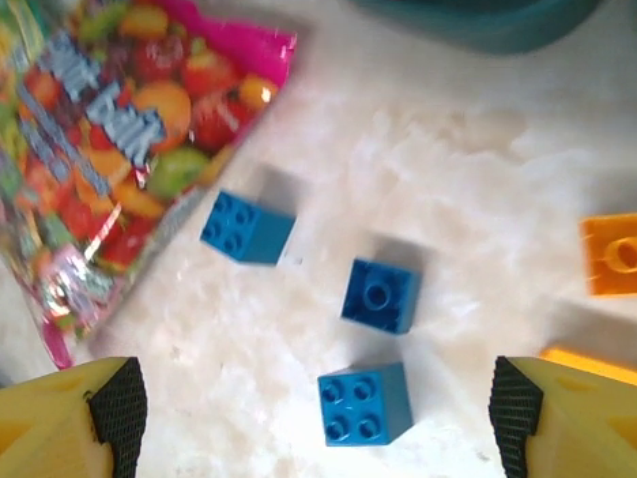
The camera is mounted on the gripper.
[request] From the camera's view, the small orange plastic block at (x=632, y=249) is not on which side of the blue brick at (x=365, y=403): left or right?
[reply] left
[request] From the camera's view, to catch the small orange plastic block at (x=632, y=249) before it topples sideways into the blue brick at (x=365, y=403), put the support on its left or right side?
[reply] left
